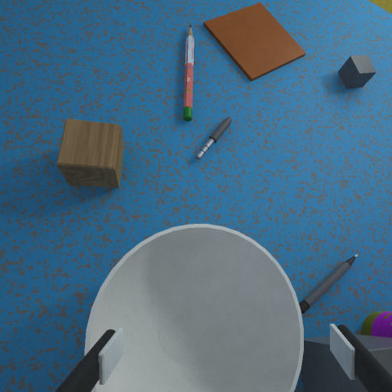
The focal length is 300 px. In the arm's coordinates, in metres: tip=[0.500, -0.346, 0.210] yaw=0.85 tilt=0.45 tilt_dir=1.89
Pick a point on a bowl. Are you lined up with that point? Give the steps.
Bowl: at (200, 315)
Going straight down, the gripper lands at: (187, 325)
Gap right in the image ≈ 0.012 m
Gap up in the image ≈ 0.008 m
Image right, in the arm's axes = (cos(yaw), sin(yaw)) = (cos(0.85), sin(0.85)) = (0.660, 0.751)
Image up, in the arm's axes = (-sin(yaw), cos(yaw)) = (-0.751, 0.660)
Move = gap right · image right + gap up · image up = 0.012 · (0.660, 0.751) + 0.008 · (-0.751, 0.660) = (0.002, 0.014) m
Goal = tip + move = (0.500, -0.346) + (0.002, 0.014) = (0.502, -0.332) m
Length of the move = √(0.002² + 0.014²) = 0.014 m
Lined up (within 0.02 m)? 0.014 < 0.02, so yes
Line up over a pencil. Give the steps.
Pencil: at (189, 77)
Going straight down, the gripper lands at: (187, 325)
Gap right in the image ≈ -0.007 m
Gap up in the image ≈ 0.271 m
Image right, in the arm's axes = (cos(yaw), sin(yaw)) = (cos(0.85), sin(0.85)) = (0.660, 0.751)
Image up, in the arm's axes = (-sin(yaw), cos(yaw)) = (-0.751, 0.660)
Move = gap right · image right + gap up · image up = -0.007 · (0.660, 0.751) + 0.271 · (-0.751, 0.660) = (-0.208, 0.174) m
Goal = tip + move = (0.500, -0.346) + (-0.208, 0.174) = (0.292, -0.172) m
Length of the move = √((-0.208)² + 0.174²) = 0.271 m
Lined up before the move (within 0.02 m)? 0.271 ≥ 0.02, so no
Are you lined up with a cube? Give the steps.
Cube: at (90, 153)
Going straight down, the gripper lands at: (187, 325)
Gap right in the image ≈ -0.090 m
Gap up in the image ≈ 0.138 m
Image right, in the arm's axes = (cos(yaw), sin(yaw)) = (cos(0.85), sin(0.85)) = (0.660, 0.751)
Image up, in the arm's axes = (-sin(yaw), cos(yaw)) = (-0.751, 0.660)
Move = gap right · image right + gap up · image up = -0.090 · (0.660, 0.751) + 0.138 · (-0.751, 0.660) = (-0.163, 0.023) m
Goal = tip + move = (0.500, -0.346) + (-0.163, 0.023) = (0.337, -0.323) m
Length of the move = √((-0.163)² + 0.023²) = 0.165 m
Lined up (within 0.02 m)? 0.165 ≥ 0.02, so no
